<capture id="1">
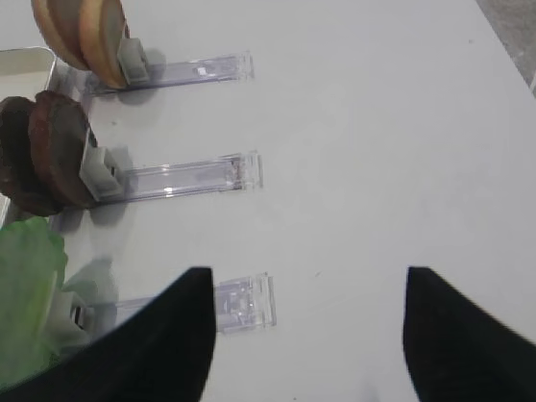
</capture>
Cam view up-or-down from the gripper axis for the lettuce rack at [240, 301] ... Down
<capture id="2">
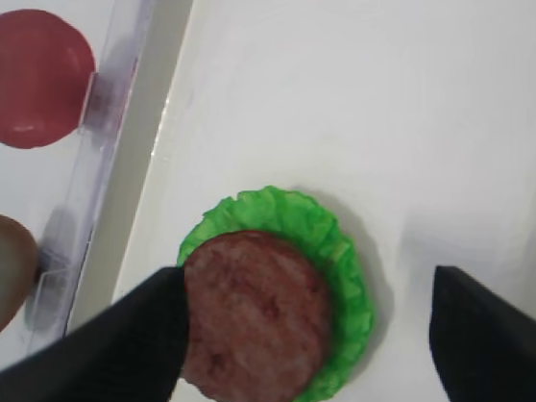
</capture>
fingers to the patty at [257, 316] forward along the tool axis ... 7.6 cm
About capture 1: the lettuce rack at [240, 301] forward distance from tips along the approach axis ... 18.8 cm
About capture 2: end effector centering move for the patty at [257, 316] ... Left by 2.3 cm / down by 6.0 cm
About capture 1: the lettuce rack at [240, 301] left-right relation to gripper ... Left
